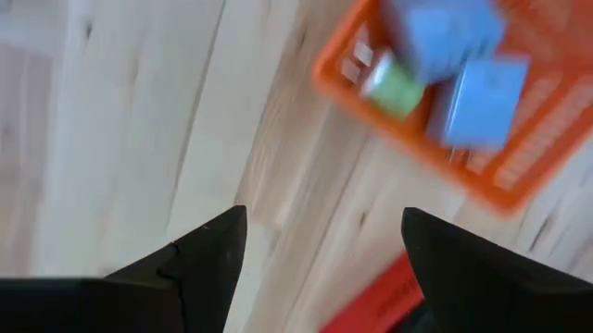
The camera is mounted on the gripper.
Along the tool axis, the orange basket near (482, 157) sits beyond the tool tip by 10.9 cm.
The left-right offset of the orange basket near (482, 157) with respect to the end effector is 12.3 cm right.
